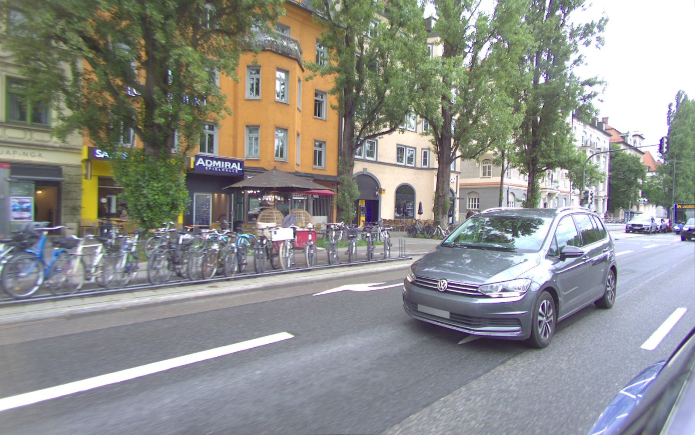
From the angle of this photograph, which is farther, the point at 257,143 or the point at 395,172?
the point at 395,172

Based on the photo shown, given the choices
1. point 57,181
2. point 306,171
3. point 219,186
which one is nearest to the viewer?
point 57,181

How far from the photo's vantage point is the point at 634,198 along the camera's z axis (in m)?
69.4

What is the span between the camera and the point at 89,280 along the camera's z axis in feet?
20.9

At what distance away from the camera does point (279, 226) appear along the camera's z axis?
892cm

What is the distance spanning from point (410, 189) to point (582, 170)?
12634mm

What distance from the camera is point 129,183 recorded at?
10900 mm

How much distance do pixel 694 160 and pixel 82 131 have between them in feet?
314

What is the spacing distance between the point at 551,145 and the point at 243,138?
21570 millimetres

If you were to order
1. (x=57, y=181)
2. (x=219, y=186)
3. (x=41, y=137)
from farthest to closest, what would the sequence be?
(x=219, y=186)
(x=41, y=137)
(x=57, y=181)

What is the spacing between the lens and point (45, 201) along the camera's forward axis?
21.4 meters

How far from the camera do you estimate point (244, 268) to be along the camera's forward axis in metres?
9.11

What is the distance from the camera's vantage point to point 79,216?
1604 cm

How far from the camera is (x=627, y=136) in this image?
252ft

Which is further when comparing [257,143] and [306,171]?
[306,171]

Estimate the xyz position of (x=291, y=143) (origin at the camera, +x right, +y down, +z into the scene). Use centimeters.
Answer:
(-307, -400, 2136)

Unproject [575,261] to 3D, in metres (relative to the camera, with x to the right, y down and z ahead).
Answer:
(3.07, 0.61, 4.74)

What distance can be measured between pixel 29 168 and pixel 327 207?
53.0ft

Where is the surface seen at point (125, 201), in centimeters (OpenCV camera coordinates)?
(-680, -37, 1124)

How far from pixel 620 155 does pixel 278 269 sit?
81.5 meters

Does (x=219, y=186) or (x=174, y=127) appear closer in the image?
(x=174, y=127)

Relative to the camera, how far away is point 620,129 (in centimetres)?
7812

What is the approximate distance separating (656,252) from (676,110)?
264 feet
